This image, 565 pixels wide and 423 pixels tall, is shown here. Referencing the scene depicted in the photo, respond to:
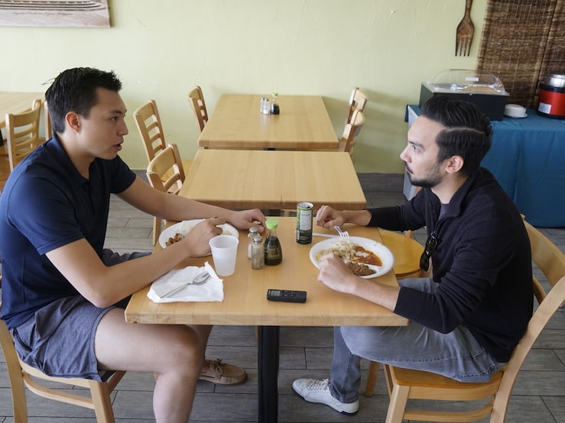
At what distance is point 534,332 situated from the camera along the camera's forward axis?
1267 millimetres

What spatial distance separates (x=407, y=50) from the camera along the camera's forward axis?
3.57 meters

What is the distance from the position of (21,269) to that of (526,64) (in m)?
3.63

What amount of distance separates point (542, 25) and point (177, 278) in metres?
3.44

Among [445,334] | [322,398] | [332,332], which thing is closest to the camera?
[445,334]

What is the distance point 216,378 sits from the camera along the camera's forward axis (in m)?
1.93

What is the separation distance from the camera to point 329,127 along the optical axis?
284cm

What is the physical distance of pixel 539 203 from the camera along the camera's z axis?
10.8ft

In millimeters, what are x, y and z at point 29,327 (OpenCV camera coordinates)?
(-734, 336, 1354)

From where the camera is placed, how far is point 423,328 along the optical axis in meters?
1.37

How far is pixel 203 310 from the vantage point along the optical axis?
1130mm

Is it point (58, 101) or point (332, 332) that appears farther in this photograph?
point (332, 332)

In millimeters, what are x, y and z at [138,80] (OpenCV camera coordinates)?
(-1126, -1022, 3644)

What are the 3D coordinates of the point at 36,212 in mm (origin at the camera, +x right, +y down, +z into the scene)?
(-639, 3, 1212)

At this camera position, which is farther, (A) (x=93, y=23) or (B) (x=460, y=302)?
(A) (x=93, y=23)

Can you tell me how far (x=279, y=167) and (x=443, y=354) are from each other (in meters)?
1.11

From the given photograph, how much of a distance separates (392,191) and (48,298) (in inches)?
122

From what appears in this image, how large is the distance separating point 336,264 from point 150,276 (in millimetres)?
492

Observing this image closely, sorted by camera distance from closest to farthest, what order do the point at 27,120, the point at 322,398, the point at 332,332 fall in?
the point at 322,398
the point at 332,332
the point at 27,120

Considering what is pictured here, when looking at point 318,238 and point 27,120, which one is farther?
point 27,120

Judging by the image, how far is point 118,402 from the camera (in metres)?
1.85

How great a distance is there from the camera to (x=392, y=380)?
1.42 m

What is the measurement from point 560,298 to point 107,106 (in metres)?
1.33
